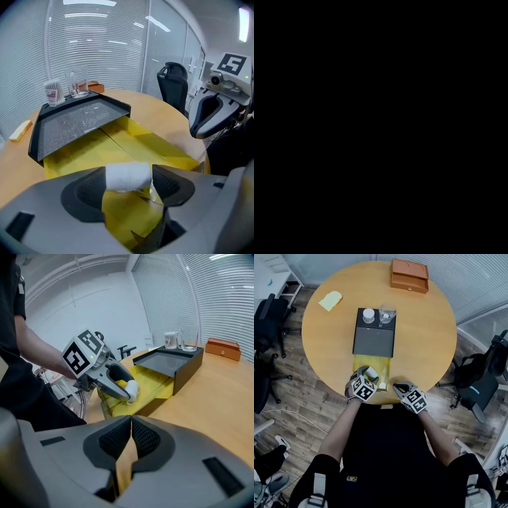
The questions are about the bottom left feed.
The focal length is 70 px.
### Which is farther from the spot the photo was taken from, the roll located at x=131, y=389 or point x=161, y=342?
Point x=161, y=342 is further.

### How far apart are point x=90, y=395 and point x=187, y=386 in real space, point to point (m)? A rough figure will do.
They're about 1.90 m apart.

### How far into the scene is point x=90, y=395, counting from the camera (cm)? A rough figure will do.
It's roughly 172 cm from the lens.

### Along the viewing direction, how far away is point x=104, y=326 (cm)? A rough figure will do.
I'd estimate 136 cm.

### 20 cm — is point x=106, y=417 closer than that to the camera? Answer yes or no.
Yes.

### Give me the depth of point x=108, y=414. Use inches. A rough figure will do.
The depth is 7 in.

